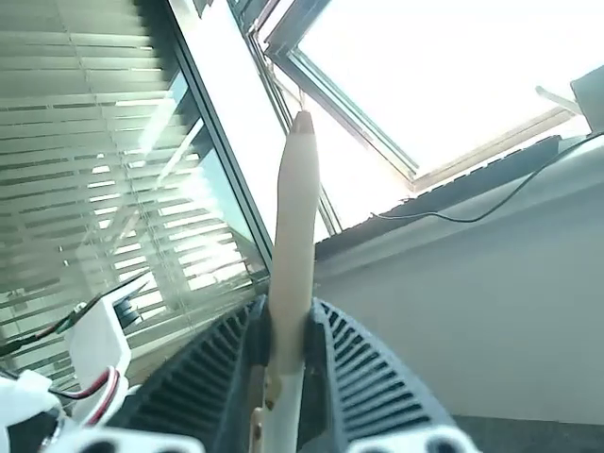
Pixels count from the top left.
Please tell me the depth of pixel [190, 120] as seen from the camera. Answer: About 0.806 m.
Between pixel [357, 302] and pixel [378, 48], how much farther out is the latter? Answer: My estimate is 0.200 m.
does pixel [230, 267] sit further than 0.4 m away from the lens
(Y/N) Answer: Y
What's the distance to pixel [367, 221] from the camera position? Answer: Maybe 0.546 m.
